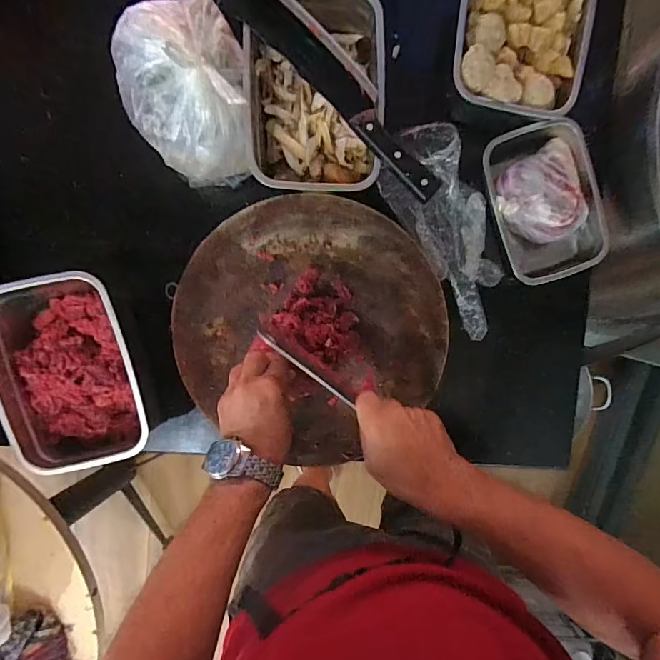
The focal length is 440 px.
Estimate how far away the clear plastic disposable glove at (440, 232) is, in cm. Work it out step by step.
Edges: (402, 131), (484, 339)
True size ≈ 29.3 cm
Apparent size = √((484 - 402)² + (339 - 131)²) = 224 px
Distance = focal length × true size / apparent size = 440 × 29.3 / 224 = 57.6 cm
